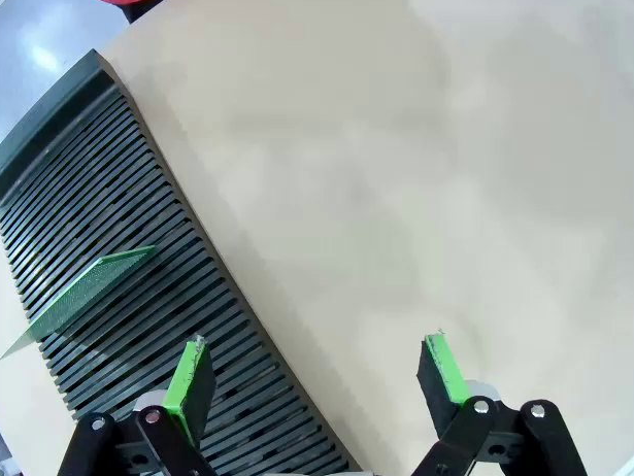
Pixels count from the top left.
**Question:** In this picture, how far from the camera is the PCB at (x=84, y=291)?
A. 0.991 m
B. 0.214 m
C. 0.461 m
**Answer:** B

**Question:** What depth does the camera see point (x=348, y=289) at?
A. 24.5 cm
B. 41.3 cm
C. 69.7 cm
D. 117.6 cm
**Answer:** A

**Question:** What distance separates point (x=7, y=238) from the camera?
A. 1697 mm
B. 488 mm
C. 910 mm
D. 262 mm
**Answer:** D

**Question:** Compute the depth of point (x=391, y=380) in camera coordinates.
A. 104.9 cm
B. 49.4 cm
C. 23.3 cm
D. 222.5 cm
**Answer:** C

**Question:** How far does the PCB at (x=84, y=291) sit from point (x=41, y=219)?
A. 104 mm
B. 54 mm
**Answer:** A

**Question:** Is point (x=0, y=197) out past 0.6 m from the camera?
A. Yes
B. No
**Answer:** B

